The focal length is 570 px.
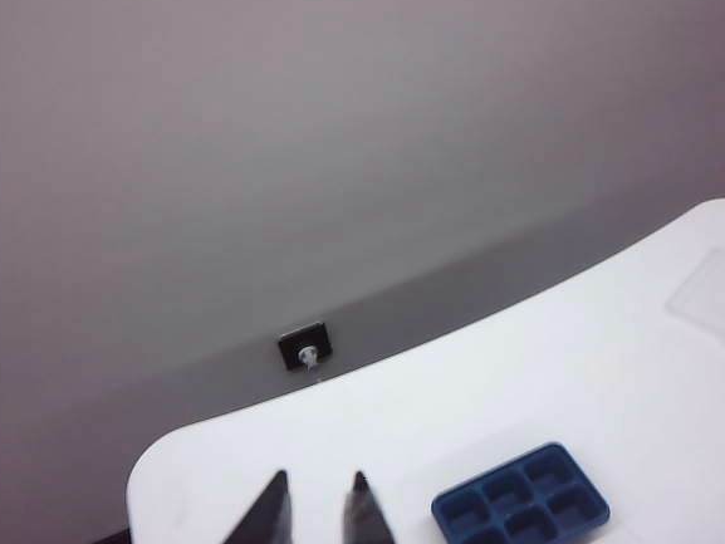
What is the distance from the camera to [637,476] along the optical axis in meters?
0.43

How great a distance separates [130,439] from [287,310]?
339 mm

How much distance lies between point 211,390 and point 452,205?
50.6 cm

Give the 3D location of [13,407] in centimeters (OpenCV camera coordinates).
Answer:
(-50.1, 19.5, 83.5)

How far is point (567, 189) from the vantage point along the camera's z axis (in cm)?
100.8

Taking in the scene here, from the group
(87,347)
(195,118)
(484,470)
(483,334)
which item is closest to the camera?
(484,470)

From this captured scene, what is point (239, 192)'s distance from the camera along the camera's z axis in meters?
0.77

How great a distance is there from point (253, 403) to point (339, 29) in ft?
2.13

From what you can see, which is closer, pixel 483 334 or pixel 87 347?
pixel 483 334

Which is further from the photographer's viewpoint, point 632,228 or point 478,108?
point 632,228

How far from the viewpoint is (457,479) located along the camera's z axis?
454 millimetres

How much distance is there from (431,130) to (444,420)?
47.0 cm

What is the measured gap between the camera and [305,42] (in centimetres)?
68.2

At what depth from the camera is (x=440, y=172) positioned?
0.88 metres

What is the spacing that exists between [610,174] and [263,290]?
25.71 inches

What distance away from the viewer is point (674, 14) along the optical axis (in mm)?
867

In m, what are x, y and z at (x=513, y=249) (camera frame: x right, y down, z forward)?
(0.279, -0.042, 1.049)

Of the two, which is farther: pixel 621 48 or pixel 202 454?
pixel 621 48

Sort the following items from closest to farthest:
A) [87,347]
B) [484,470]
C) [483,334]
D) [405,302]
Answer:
[484,470]
[483,334]
[87,347]
[405,302]

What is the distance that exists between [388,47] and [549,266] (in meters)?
0.59

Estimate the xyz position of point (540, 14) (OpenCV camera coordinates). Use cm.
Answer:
(24.6, -35.5, 78.0)

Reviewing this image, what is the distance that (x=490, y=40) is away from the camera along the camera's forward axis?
775mm

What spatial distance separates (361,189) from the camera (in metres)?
0.84
